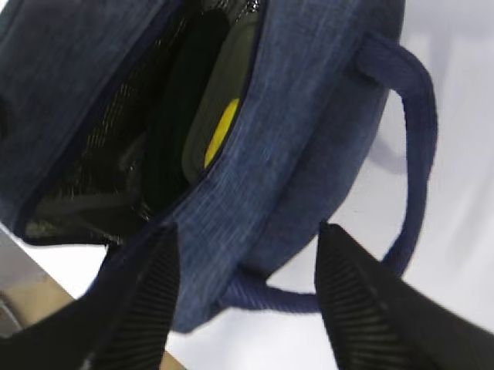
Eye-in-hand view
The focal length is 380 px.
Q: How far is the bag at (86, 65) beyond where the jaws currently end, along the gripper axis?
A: 103 mm
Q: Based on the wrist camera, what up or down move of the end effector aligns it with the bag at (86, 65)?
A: Up 41 mm
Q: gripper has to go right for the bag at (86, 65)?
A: No
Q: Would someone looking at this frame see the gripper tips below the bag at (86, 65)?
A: Yes
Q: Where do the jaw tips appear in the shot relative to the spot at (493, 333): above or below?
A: Above
